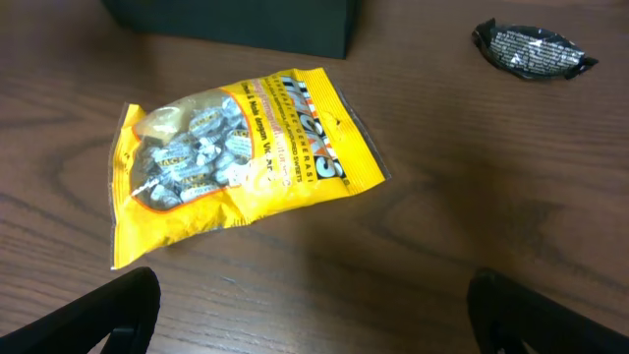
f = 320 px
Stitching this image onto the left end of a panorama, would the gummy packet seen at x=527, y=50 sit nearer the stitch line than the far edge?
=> yes
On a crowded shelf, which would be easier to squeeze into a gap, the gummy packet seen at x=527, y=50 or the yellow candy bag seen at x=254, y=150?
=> the gummy packet
